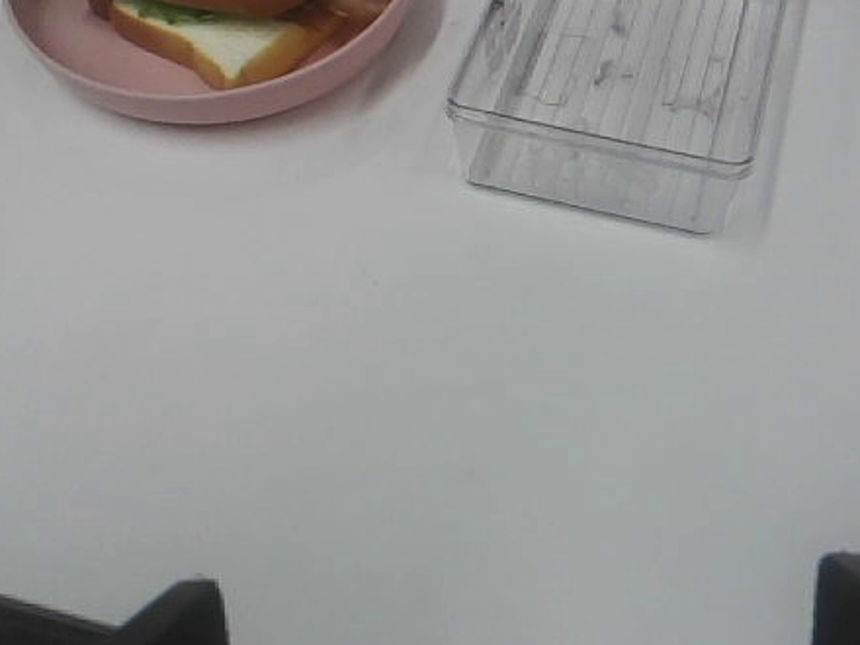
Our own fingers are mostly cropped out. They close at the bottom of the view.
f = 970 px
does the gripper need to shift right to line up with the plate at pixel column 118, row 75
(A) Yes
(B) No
B
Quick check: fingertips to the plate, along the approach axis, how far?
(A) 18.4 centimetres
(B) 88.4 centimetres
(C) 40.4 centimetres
C
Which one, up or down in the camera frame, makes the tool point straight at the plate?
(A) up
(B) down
A
